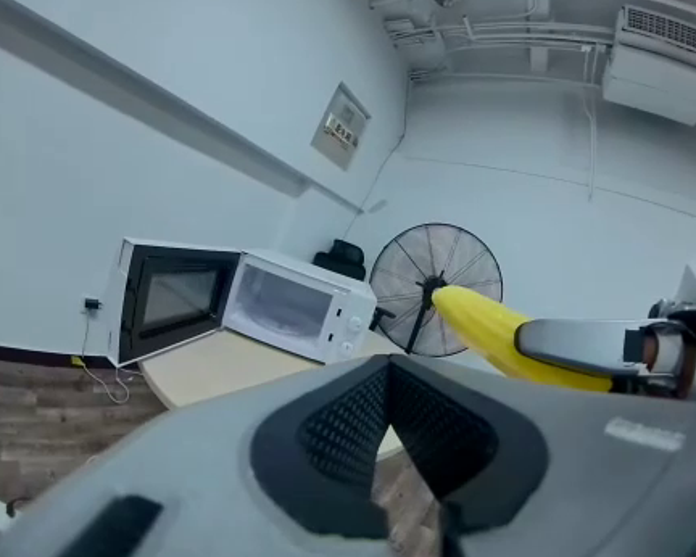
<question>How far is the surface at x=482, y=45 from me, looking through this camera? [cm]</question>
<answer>About 125.2 centimetres.</answer>
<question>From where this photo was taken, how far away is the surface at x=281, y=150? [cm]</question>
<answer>I'd say 134.9 centimetres.</answer>
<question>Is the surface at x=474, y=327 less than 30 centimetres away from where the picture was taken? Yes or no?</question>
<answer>yes</answer>
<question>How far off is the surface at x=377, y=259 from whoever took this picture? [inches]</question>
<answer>It's roughly 55.8 inches from the lens.</answer>
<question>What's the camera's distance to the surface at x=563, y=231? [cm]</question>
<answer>I'd say 129.7 centimetres.</answer>
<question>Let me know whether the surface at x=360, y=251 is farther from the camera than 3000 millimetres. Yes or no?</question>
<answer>no</answer>
